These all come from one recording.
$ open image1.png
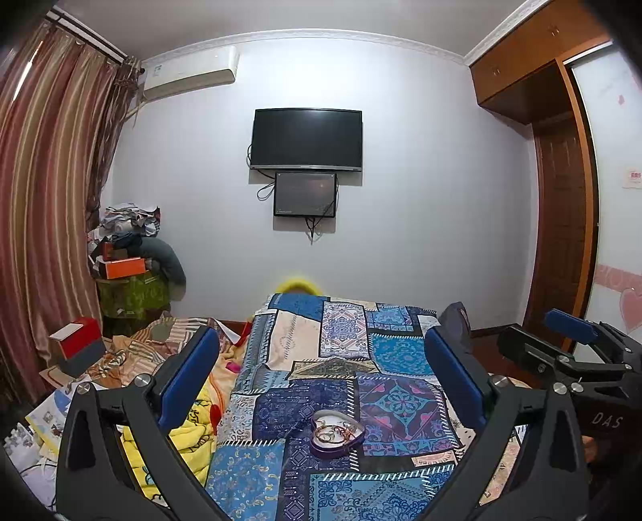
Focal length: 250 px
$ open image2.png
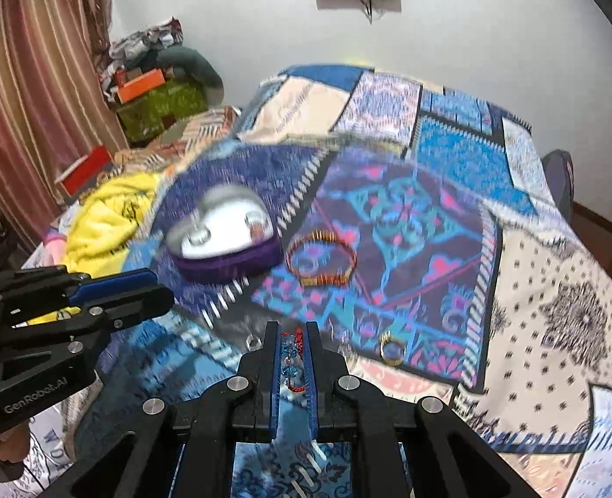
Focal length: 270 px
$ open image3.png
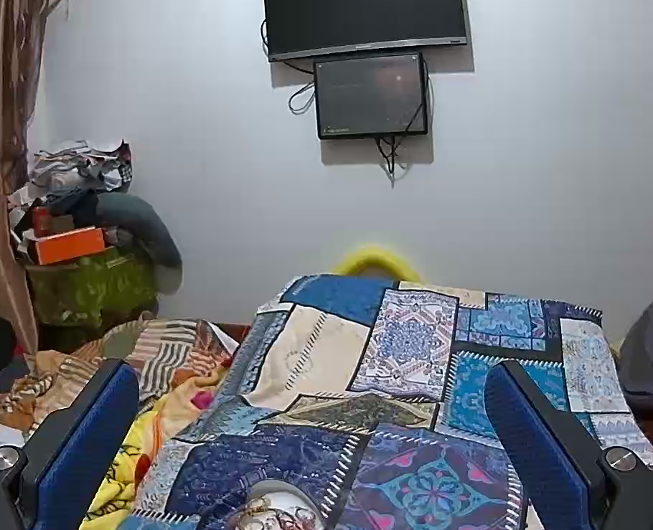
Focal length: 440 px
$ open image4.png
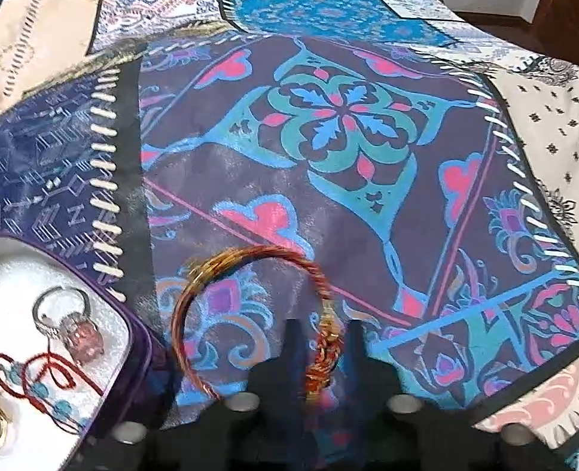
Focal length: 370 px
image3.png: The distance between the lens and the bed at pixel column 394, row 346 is 86 centimetres.
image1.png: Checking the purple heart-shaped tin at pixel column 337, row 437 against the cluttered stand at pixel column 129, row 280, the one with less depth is the purple heart-shaped tin.
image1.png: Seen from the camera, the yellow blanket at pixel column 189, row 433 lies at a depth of 37 centimetres.
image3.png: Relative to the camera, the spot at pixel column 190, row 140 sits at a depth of 176 centimetres.
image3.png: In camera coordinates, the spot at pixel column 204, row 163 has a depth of 177 centimetres.
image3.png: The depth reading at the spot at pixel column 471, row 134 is 146 centimetres.
